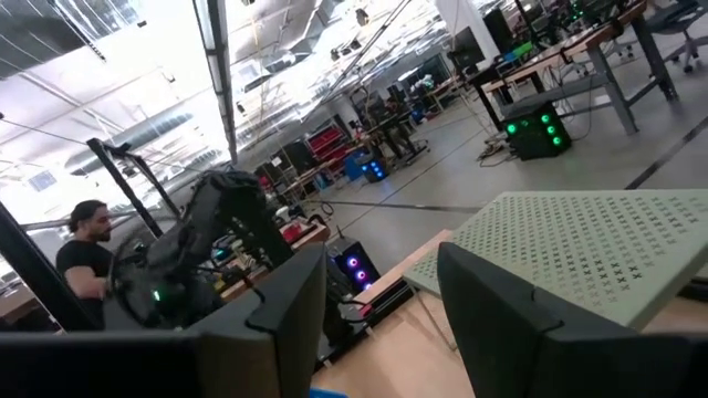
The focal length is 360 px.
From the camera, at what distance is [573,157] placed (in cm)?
305.8

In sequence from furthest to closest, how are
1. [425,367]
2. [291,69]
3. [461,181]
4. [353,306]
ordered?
[291,69]
[461,181]
[353,306]
[425,367]

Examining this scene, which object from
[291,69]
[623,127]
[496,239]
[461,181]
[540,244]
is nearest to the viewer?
[540,244]

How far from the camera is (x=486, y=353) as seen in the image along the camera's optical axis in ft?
0.254

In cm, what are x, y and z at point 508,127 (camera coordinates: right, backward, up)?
(151.0, -347.5, 66.5)

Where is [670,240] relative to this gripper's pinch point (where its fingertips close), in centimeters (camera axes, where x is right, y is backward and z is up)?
(26.3, -19.7, -2.0)

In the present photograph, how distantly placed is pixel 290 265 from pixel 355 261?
255.6 cm

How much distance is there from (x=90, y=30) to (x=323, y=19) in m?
3.234

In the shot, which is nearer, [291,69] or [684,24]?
[684,24]

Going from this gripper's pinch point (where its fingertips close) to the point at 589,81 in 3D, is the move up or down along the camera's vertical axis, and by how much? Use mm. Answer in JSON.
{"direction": "up", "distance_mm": 962}

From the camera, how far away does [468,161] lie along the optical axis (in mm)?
4572

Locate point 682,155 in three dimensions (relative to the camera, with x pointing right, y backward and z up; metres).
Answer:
(2.061, -2.229, 0.255)

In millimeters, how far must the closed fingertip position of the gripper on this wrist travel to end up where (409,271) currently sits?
448

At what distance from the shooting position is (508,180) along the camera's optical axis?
3384 mm

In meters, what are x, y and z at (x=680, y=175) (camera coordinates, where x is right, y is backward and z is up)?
(1.895, -2.056, 0.121)

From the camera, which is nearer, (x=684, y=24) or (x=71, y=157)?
(x=684, y=24)

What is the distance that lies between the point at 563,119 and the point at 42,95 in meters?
4.944

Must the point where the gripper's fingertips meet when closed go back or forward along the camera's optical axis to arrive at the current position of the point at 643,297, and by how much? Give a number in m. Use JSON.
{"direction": "forward", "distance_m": 0.163}

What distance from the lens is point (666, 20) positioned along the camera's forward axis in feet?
10.457

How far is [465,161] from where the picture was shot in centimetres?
463.3

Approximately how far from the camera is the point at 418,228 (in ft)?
11.643

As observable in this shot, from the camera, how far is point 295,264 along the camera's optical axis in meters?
0.086

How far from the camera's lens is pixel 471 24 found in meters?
3.533

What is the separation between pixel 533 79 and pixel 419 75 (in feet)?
7.457

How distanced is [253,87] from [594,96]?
13.311 ft

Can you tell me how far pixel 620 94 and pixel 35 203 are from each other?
5.832 m

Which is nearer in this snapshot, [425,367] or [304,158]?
[425,367]
